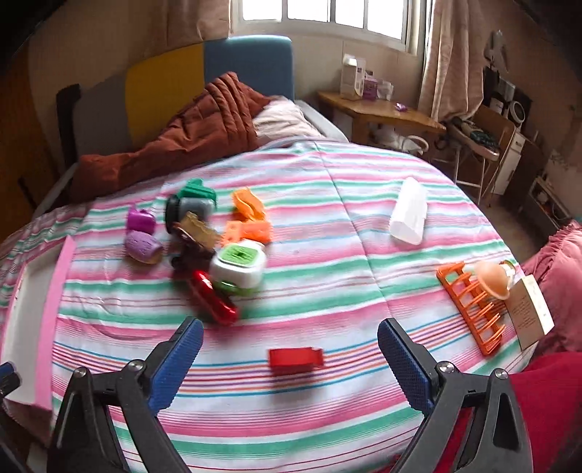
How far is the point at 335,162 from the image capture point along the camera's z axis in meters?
0.429

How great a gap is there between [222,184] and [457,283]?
0.401 m

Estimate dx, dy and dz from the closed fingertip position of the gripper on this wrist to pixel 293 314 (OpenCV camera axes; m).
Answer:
(0.002, 0.024, 0.089)

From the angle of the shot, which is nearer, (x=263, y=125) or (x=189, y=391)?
(x=189, y=391)

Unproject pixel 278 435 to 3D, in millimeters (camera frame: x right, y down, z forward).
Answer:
(-9, 147, 138)

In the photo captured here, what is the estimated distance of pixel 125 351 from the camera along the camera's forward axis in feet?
0.574

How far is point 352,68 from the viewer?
0.720 m

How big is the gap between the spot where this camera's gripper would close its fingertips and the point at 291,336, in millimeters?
84

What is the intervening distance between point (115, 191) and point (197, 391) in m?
0.452

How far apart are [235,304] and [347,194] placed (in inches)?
9.95

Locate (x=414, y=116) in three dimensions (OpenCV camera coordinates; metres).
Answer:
(0.604, -0.667, 0.804)

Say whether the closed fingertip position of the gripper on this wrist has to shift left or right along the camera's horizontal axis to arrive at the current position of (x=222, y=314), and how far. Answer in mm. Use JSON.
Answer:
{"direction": "left", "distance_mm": 64}

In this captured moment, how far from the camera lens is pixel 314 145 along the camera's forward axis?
46.6 centimetres

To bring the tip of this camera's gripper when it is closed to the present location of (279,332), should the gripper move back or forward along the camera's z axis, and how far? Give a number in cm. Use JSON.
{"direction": "forward", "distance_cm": 7.6}

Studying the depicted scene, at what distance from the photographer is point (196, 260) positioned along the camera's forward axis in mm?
263

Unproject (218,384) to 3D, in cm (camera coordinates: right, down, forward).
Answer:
(-6.3, 11.5, 16.7)

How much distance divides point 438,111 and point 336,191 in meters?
1.336

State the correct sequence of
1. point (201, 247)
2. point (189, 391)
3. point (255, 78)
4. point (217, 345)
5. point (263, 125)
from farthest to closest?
point (255, 78)
point (263, 125)
point (201, 247)
point (217, 345)
point (189, 391)

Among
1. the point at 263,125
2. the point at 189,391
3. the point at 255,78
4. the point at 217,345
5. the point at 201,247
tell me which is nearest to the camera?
the point at 189,391

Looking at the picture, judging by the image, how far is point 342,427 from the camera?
14.2cm

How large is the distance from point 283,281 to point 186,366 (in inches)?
6.51

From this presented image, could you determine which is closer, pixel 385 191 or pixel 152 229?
pixel 152 229

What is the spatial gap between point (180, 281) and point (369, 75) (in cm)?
142.5

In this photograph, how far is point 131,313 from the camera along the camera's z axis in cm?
20.8

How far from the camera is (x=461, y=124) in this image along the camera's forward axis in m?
0.951

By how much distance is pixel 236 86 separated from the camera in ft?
1.579

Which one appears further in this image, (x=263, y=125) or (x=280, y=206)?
(x=263, y=125)
